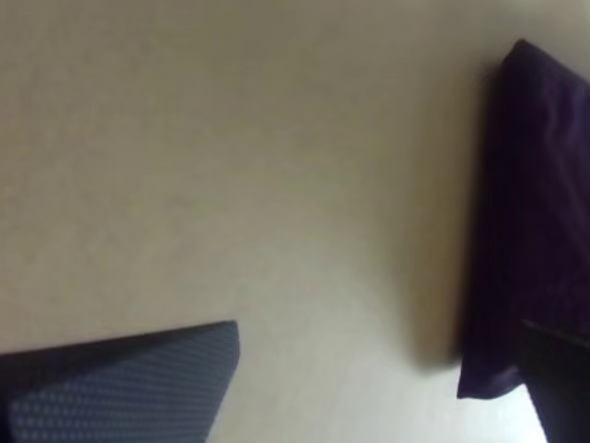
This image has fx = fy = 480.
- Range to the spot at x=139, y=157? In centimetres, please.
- 17.7 cm
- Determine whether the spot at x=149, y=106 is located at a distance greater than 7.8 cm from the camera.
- yes
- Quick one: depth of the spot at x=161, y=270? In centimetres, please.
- 18.9 cm
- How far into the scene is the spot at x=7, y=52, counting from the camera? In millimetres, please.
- 145 mm
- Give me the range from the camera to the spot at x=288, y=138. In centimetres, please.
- 20.7 cm
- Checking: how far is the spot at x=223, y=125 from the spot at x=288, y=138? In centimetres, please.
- 3.1 cm
